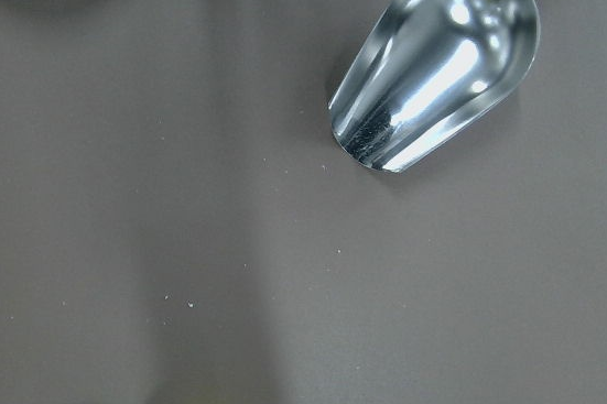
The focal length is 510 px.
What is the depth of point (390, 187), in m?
0.372
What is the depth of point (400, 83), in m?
0.346
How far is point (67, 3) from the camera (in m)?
0.386
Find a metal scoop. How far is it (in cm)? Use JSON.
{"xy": [439, 57], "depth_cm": 34.3}
